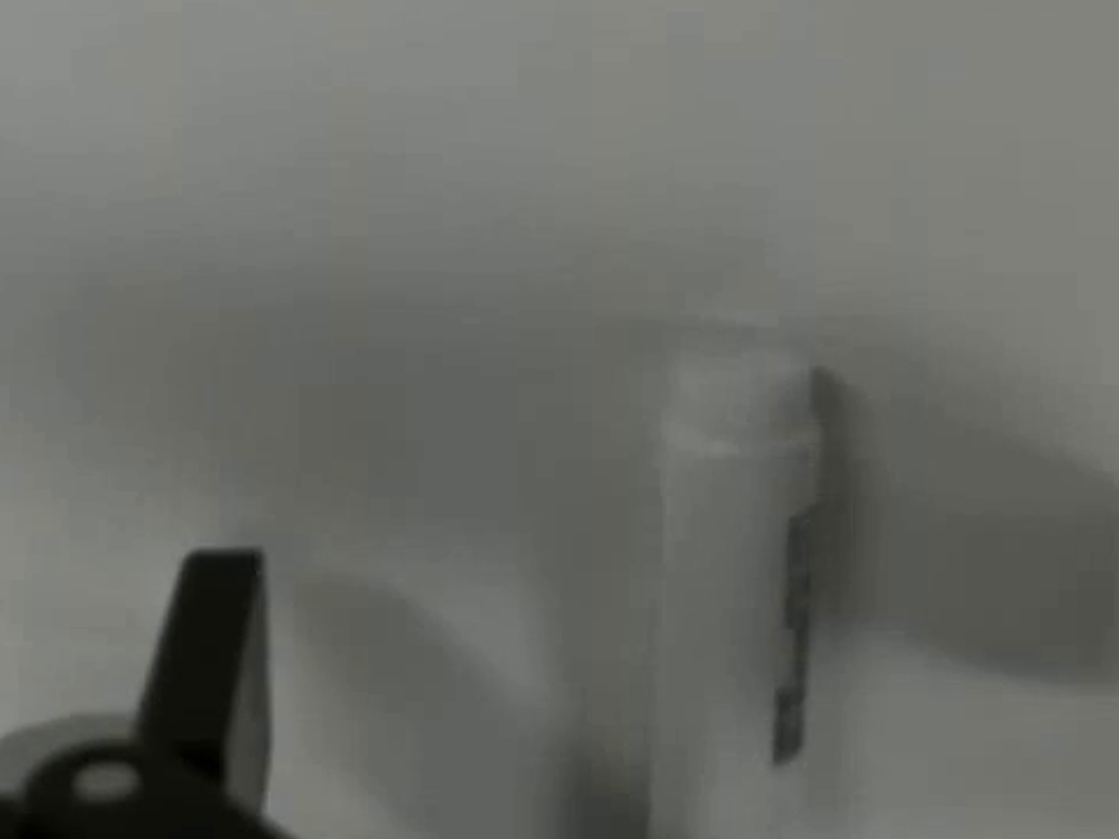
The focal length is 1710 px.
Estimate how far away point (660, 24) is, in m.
0.15
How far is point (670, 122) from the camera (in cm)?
15.8
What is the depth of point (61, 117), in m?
0.16
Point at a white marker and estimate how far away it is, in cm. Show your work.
Pixel: (742, 411)
Opposite edges: (653, 662), (805, 668)
Apparent span = √((805 − 653)² + (668 − 662)²) = 152 px
Actual span ≈ 1.5 cm
Distance from the camera = focal length × actual span / apparent span = 1710 × 1.5 / 152 = 16.9 cm
